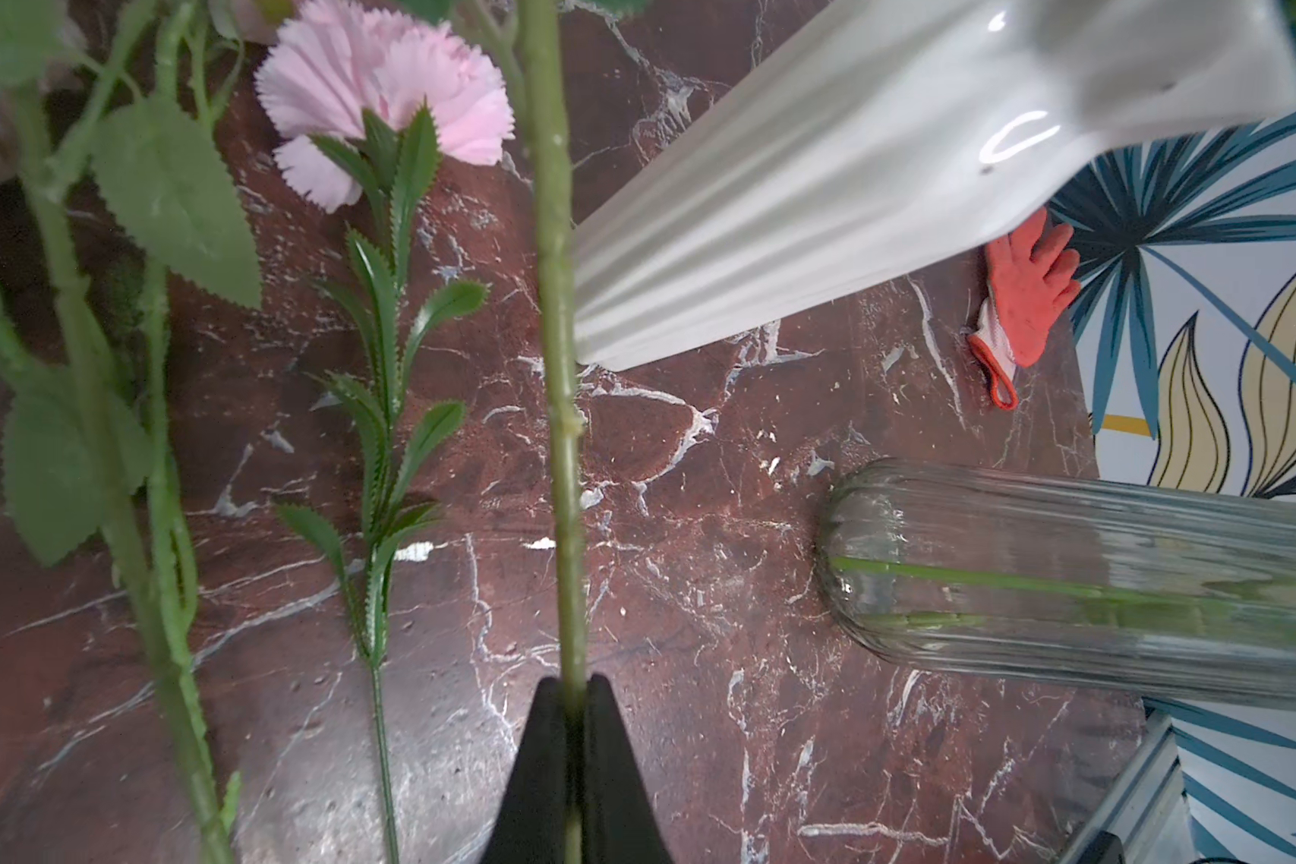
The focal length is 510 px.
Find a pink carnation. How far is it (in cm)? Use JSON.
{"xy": [354, 58], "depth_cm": 14.0}
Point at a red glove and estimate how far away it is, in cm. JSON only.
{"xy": [1032, 264], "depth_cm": 47.5}
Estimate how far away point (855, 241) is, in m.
0.113
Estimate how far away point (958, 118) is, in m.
0.090
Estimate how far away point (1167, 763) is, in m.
0.521
